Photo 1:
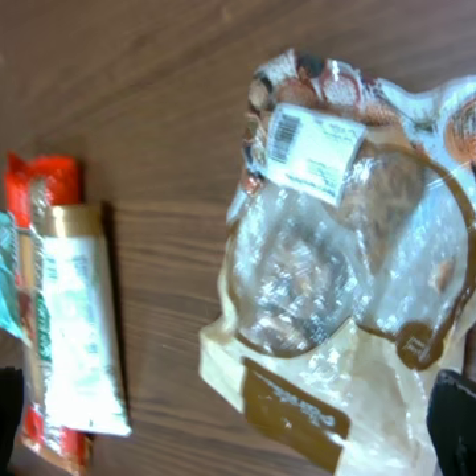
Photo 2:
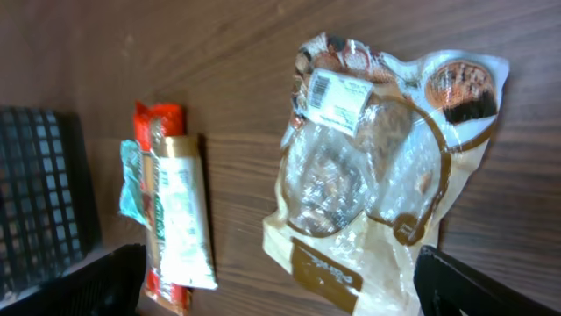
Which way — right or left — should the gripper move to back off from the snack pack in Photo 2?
left
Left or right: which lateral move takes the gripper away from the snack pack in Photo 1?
left
